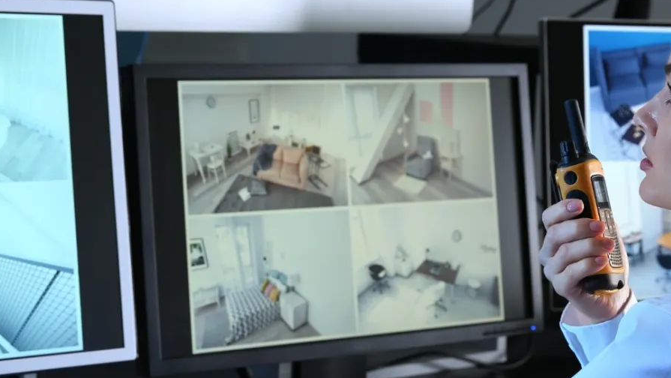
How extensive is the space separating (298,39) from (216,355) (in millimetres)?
733

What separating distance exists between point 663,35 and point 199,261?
29.7 inches

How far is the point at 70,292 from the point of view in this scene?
1.28 m

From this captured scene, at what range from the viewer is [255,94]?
4.75 feet

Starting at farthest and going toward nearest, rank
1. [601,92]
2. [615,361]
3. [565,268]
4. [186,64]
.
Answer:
[601,92], [186,64], [565,268], [615,361]

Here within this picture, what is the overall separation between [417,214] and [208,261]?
0.90 feet

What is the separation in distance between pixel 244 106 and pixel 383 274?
257mm

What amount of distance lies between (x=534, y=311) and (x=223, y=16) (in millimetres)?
537

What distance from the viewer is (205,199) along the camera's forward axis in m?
1.41

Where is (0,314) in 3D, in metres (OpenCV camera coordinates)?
(-0.32, 0.12, 1.23)

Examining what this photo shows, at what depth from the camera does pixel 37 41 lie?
128 cm

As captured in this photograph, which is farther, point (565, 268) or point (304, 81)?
point (304, 81)

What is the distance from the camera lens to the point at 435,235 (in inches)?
60.6

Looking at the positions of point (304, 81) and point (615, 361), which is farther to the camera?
point (304, 81)

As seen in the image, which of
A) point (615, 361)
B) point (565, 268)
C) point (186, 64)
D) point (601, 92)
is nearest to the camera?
point (615, 361)

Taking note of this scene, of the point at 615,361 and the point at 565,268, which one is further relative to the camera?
the point at 565,268

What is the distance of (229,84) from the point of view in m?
1.43

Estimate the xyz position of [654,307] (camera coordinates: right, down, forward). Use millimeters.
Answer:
(221, 82, 878)

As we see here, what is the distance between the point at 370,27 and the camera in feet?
5.67

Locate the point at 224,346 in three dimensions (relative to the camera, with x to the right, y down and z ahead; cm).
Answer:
(-12, 17, 140)

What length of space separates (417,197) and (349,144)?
11cm

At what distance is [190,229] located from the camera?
140 cm

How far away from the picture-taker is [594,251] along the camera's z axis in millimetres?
1099
